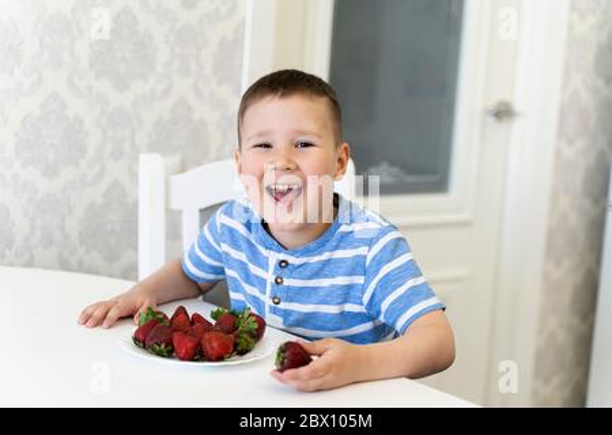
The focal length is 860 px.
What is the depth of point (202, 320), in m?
1.026
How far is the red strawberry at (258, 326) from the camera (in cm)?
103.7
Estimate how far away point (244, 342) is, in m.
0.991
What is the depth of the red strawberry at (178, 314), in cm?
102.1
